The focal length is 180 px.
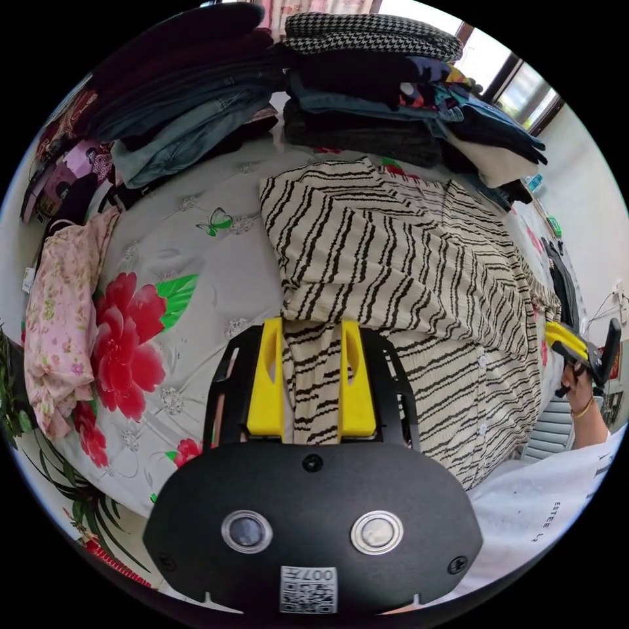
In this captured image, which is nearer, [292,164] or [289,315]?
[289,315]

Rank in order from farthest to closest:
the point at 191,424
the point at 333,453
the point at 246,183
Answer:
the point at 246,183, the point at 191,424, the point at 333,453

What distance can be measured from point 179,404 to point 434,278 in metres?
0.330

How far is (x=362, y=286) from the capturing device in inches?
7.14

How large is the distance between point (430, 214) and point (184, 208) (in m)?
0.397

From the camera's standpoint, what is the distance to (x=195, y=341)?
171 millimetres

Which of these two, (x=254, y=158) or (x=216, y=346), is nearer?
(x=216, y=346)

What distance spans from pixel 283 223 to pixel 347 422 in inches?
7.95

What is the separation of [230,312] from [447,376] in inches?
10.44

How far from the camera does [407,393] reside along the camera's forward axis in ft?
0.240

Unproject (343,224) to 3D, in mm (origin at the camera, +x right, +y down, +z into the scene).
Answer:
(31, -108, 192)

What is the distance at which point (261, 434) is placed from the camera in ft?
0.198

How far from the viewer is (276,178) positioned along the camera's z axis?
20.9 cm

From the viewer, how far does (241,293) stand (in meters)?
0.188

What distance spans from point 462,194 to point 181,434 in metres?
0.633

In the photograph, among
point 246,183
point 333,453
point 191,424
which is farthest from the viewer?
point 246,183

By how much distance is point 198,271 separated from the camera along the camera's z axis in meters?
0.185

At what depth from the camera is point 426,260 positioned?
0.642 feet

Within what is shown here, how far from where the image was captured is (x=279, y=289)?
19.4 cm

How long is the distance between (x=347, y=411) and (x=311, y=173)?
0.288 m

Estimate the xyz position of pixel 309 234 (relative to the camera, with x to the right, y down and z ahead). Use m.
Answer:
(-0.007, -0.091, 0.186)

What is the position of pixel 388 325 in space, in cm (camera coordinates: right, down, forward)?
(7.4, 0.6, 18.1)

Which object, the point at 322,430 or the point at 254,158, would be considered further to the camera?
the point at 254,158
